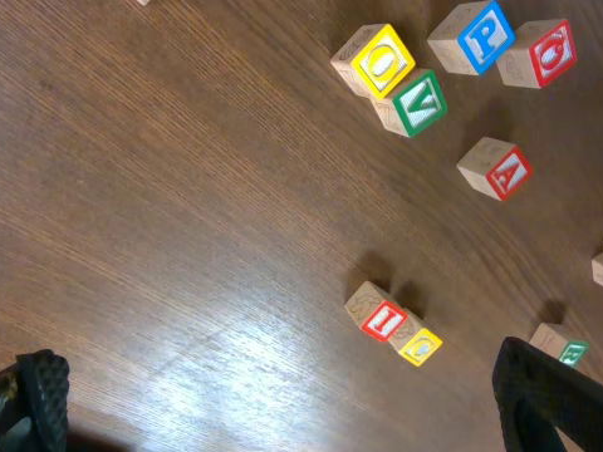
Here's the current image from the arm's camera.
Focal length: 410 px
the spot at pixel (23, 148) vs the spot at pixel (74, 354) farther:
spot at pixel (74, 354)
